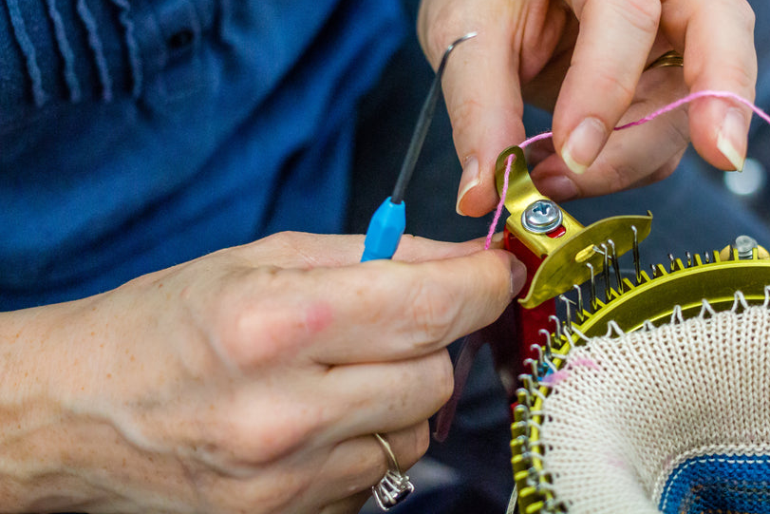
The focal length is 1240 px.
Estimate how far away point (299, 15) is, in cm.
44.5
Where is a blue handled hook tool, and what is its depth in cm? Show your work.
Position in the image: (395, 202)
Endpoints: (374, 257), (464, 34)
Size in pixels = sqrt((464 - 374)^2 + (257 - 34)^2) = 240 px
Actual size ≈ 6.2 cm
Depth = focal length * actual size / size in pixels = 1240 * 6.2 / 240 = 32.0 cm
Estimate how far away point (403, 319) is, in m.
0.307
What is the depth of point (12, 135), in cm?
37.4
